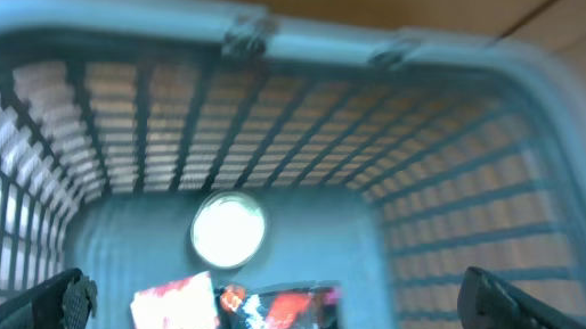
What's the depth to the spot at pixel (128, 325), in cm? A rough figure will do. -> Roughly 35 cm from the viewpoint.
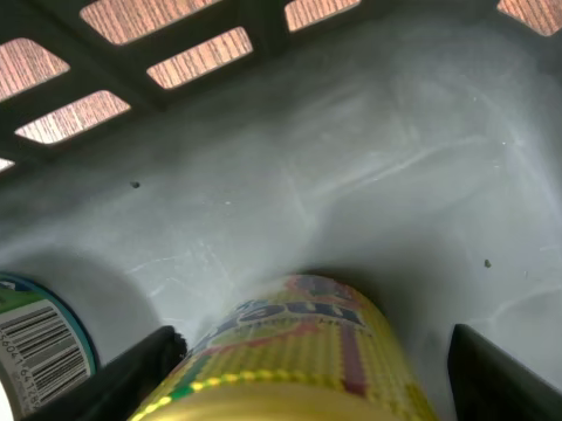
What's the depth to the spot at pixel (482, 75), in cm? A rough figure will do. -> Roughly 11 cm from the viewpoint.
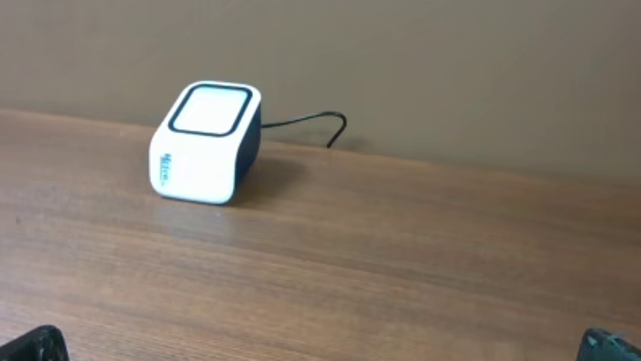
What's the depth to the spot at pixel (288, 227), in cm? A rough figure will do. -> Roughly 49 cm from the viewpoint.
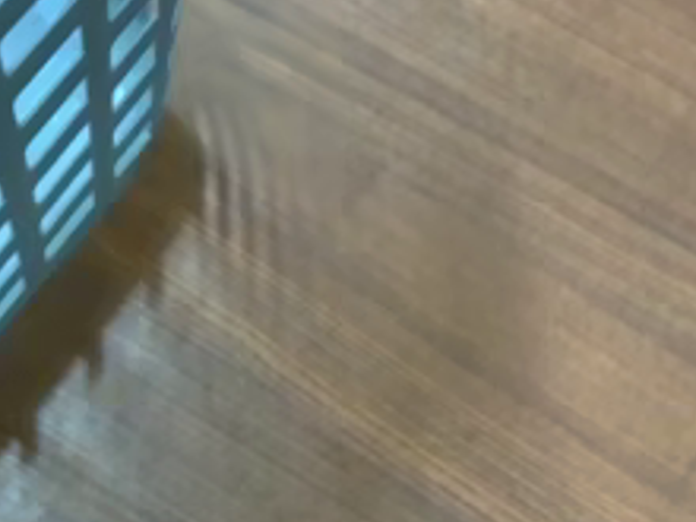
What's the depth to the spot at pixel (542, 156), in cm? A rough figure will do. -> Roughly 43 cm from the viewpoint.
